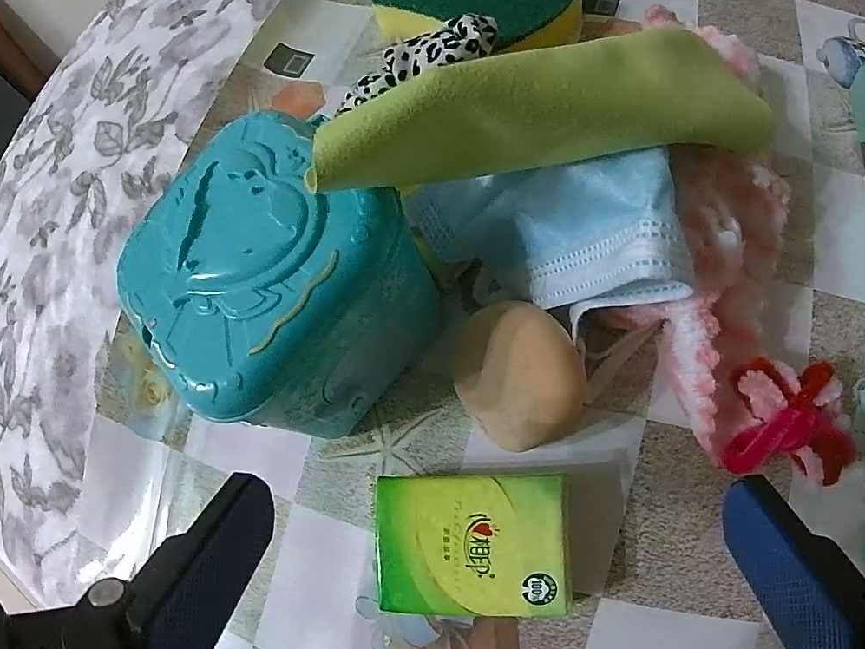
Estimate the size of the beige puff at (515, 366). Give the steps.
Physical size ≈ 5.0 cm
Edge pixels: (487, 305), (549, 441)
Apparent size = √((549 − 487)² + (441 − 305)²) = 149 px
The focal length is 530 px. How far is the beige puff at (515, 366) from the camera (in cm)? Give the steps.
Distance = focal length × physical size ÷ apparent size = 530 × 5.0 ÷ 149 = 17.8 cm
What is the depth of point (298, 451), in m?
0.216
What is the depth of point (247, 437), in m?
0.221
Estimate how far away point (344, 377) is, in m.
0.161
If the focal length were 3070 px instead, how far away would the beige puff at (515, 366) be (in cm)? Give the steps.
Distance = focal length × physical size ÷ apparent size = 3070 × 5.0 ÷ 149 = 103.0 cm
